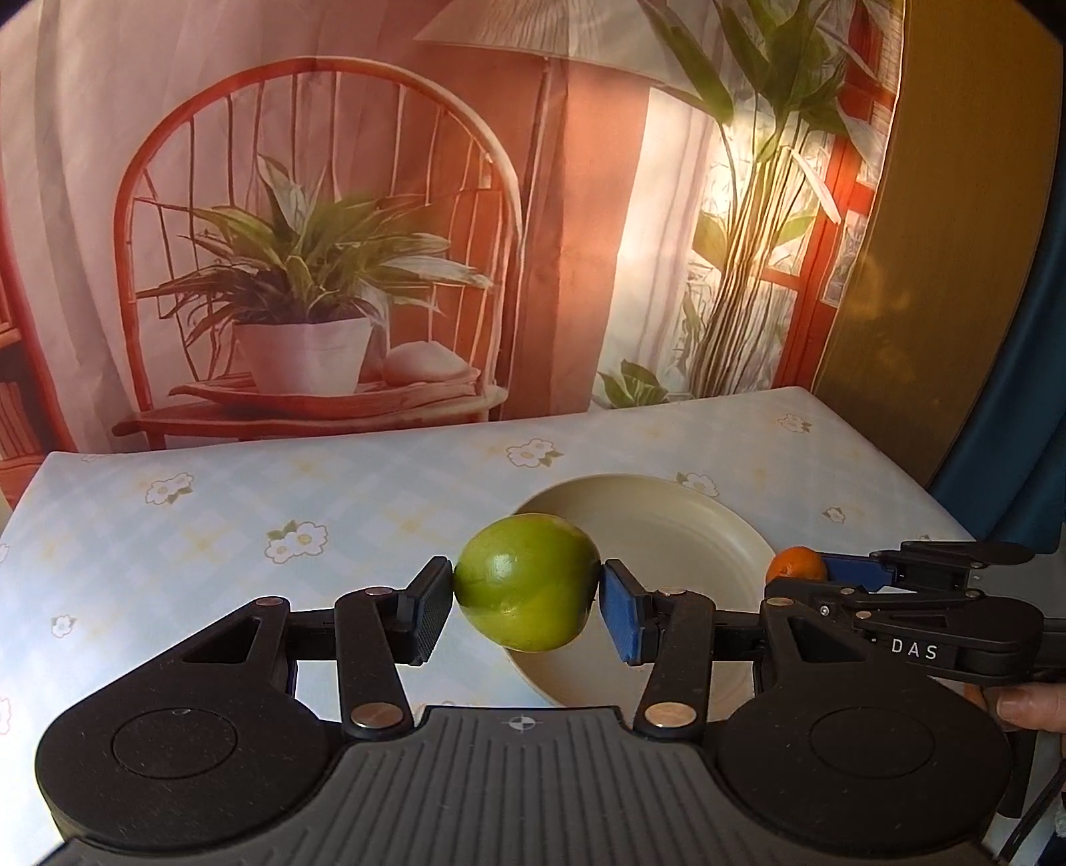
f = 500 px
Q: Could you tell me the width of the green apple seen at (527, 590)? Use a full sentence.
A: To grasp the green apple seen at (527, 590), the gripper must open about 4.1 centimetres.
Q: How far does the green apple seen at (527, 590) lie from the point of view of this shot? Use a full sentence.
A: The distance from the camera to the green apple seen at (527, 590) is 13.1 centimetres.
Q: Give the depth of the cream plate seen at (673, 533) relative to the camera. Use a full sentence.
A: The depth at the cream plate seen at (673, 533) is 34.0 centimetres.
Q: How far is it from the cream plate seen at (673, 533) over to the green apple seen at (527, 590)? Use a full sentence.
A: The vector from the cream plate seen at (673, 533) to the green apple seen at (527, 590) has a length of 23.6 centimetres.
